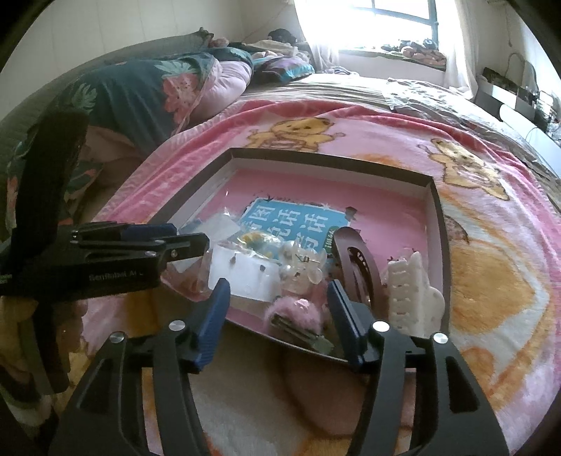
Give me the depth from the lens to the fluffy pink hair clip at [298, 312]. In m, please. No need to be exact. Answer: 0.13 meters.
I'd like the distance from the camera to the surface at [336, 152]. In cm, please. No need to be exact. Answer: 34 centimeters.
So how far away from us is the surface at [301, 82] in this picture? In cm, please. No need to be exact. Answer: 92 centimeters.
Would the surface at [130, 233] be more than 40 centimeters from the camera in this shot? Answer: No.
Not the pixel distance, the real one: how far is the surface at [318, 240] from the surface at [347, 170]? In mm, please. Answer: 113 millimeters.
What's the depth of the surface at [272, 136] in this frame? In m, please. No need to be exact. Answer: 0.42 meters.
